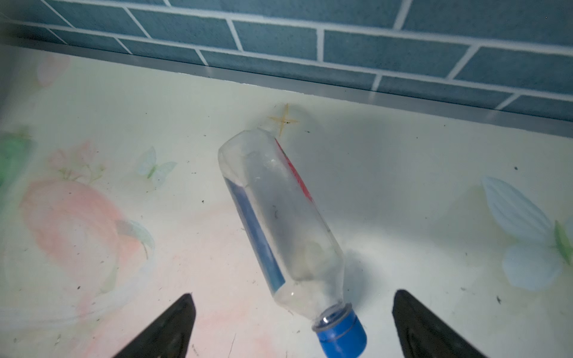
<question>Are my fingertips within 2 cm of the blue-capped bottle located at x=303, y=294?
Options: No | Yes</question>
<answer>No</answer>
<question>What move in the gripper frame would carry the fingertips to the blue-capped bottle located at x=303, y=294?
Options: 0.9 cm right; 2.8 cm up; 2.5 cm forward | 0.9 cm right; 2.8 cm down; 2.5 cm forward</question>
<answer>0.9 cm right; 2.8 cm down; 2.5 cm forward</answer>
